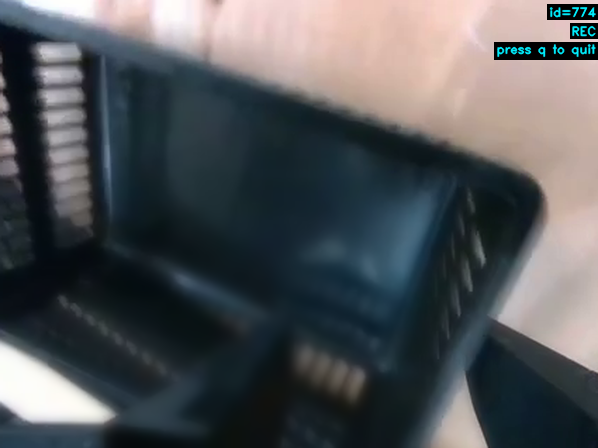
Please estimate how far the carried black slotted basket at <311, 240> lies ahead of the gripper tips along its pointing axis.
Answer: ~0.065 m.
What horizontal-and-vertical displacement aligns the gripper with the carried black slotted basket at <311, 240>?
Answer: Left by 0.022 m and up by 0.003 m.
